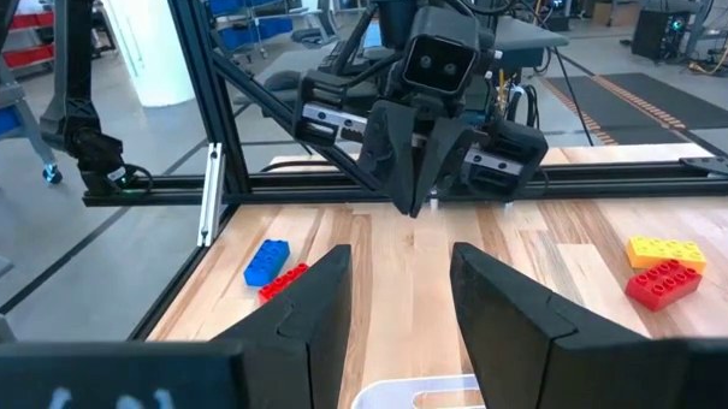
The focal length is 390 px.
How far does the hand have to reach forward to get level with the blue block located at 261,271? Reply in plain English.
=> 29.4 cm in the pointing direction.
Looking at this photo, what's the depth of the red block located at 668,282? Reply in plain English.
=> Approximately 38.2 cm.
Across and up/down, how far is the blue block located at 261,271 from where the TCP is pointing? Reply in plain English.
=> Just 13.1 cm to the left and 18.5 cm down.
how much do we translate the arm in the plane perpendicular to the gripper's axis to target the red block located at 668,282
Reply in plain English.
=> Correction is 29.1 cm to the right and 16.0 cm down.
Please estimate the fingertips' distance from the yellow block located at 650,250. Reply in plain English.
=> The yellow block located at 650,250 is 43.5 cm away.
